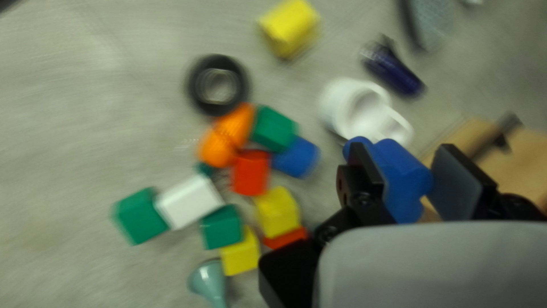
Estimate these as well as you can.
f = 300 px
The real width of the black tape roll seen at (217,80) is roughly 5 centimeters.
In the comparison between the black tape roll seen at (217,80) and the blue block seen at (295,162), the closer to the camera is the black tape roll.
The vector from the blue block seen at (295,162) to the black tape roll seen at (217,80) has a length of 12 centimeters.
